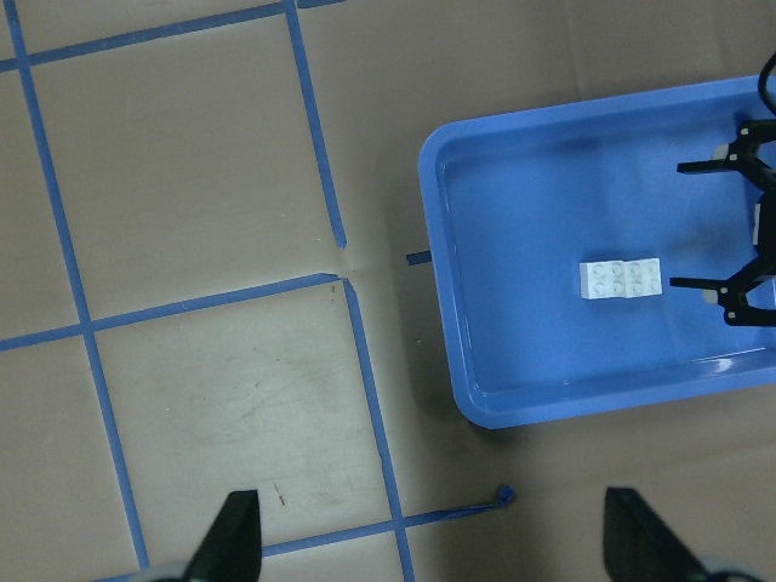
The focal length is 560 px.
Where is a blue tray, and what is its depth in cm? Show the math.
Pixel: (535, 193)
Opposite edges: (587, 102), (634, 406)
Size in the image = √((634 - 587)² + (406 - 102)²) = 308 px
Real size ≈ 26.4 cm
Depth = focal length × real size / size in the image = 560 × 26.4 / 308 = 48.0 cm
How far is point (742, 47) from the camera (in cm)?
50.2
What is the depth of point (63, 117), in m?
0.49
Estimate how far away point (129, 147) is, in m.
0.50
